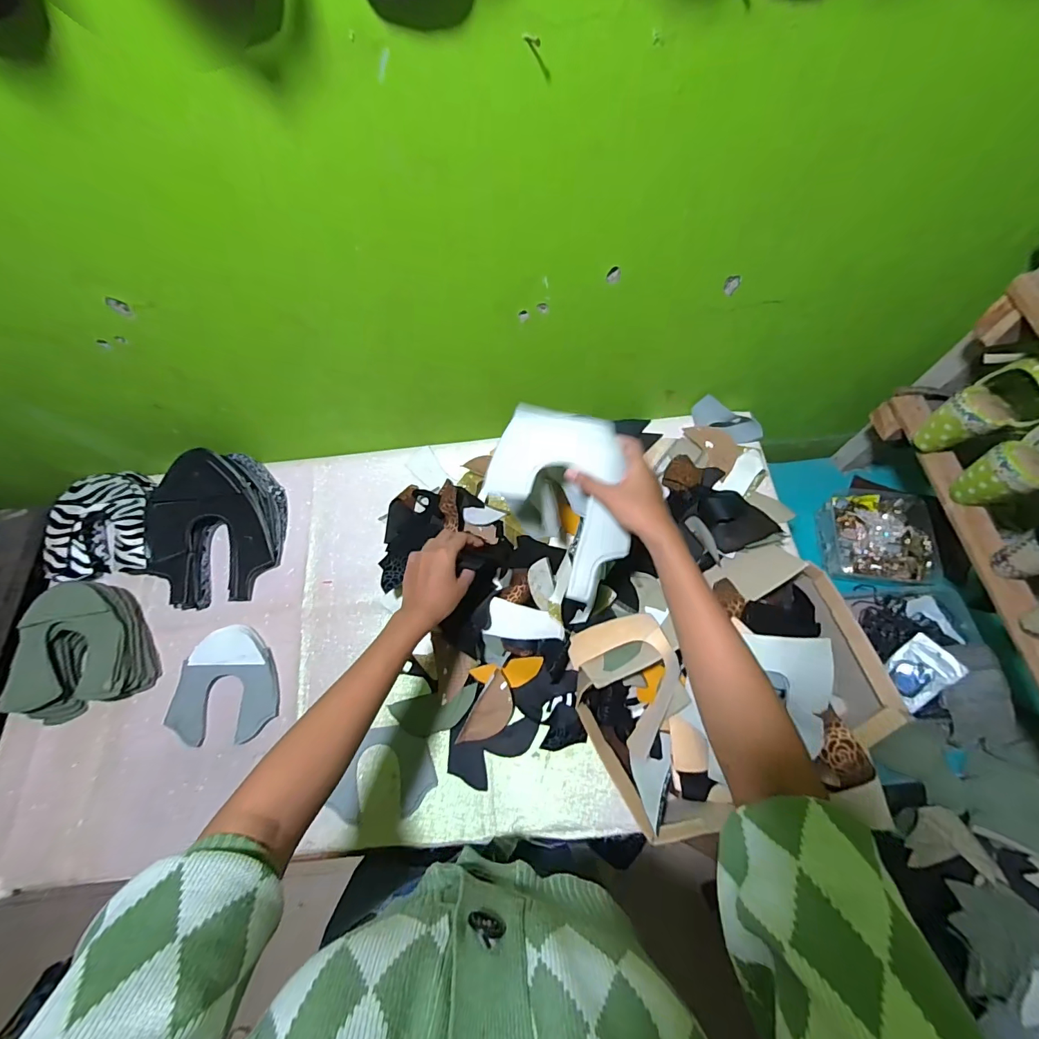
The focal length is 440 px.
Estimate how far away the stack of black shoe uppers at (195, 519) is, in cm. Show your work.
Edges: (200, 448), (200, 611)
Actual size: about 26.1 cm
Apparent size = 611 - 448 = 163 px
Distance = focal length * actual size / apparent size = 440 * 26.1 / 163 = 70.5 cm
